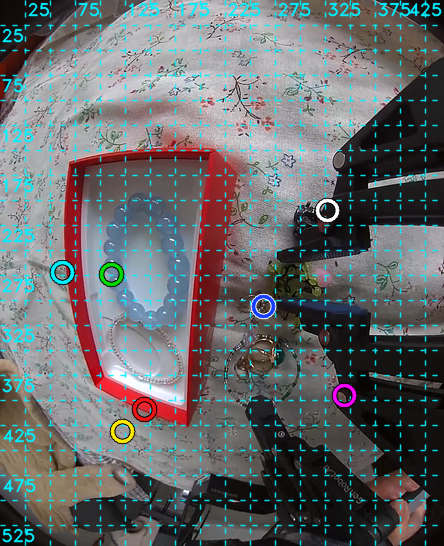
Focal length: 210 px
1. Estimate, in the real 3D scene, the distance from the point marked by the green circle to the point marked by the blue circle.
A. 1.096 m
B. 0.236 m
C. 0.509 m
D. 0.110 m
D. 0.110 m
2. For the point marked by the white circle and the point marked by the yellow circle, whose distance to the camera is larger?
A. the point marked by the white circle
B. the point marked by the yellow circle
B. the point marked by the yellow circle
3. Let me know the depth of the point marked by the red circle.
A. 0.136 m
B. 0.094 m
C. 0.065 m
A. 0.136 m
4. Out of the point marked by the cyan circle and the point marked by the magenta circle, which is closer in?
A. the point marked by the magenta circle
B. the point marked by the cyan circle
A. the point marked by the magenta circle
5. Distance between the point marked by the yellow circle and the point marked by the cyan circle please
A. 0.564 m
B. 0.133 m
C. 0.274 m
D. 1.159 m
C. 0.274 m
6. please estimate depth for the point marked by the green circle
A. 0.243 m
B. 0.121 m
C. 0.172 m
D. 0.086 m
B. 0.121 m
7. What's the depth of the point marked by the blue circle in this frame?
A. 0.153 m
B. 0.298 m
A. 0.153 m
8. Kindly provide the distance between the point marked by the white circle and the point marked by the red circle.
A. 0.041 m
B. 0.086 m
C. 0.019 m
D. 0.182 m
D. 0.182 m
